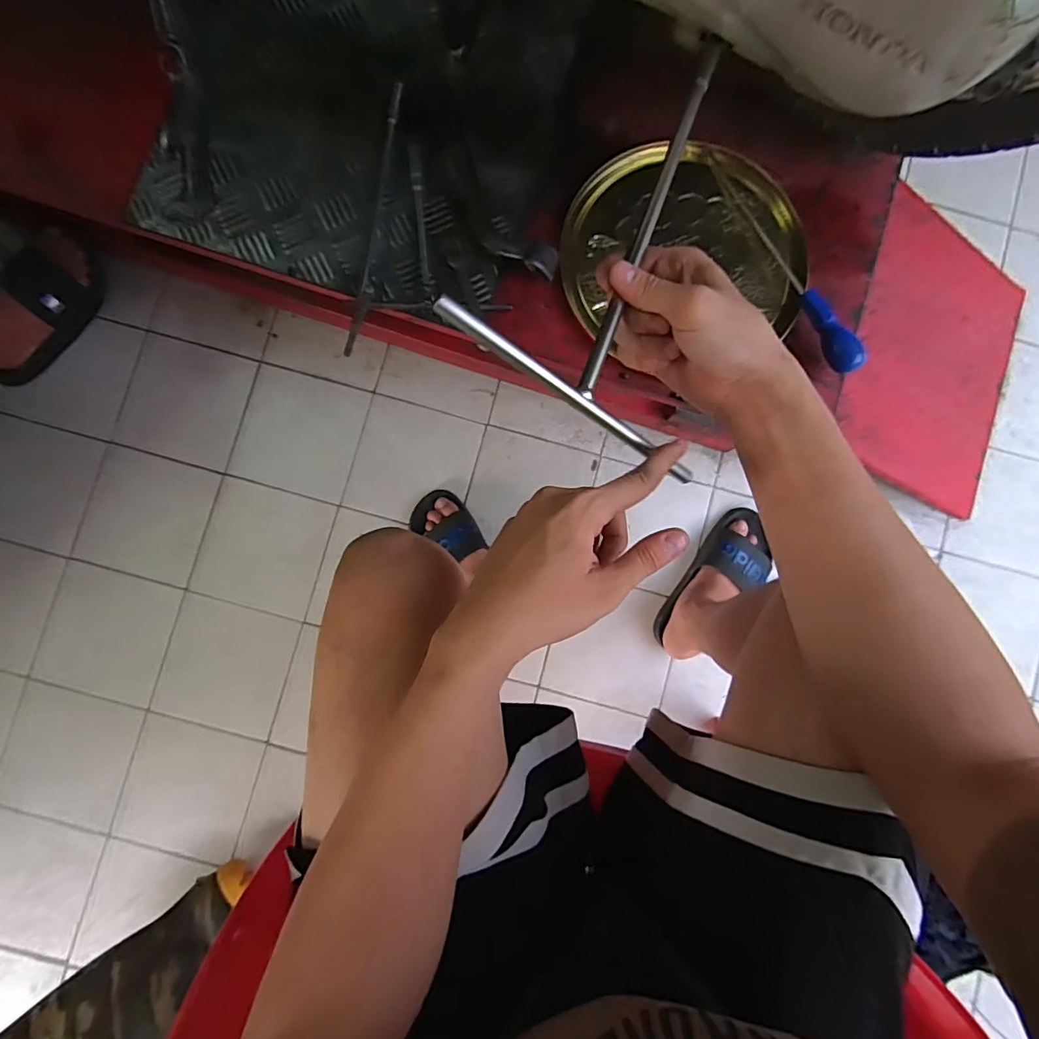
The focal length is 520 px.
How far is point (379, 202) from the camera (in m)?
0.55
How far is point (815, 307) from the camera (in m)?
0.54
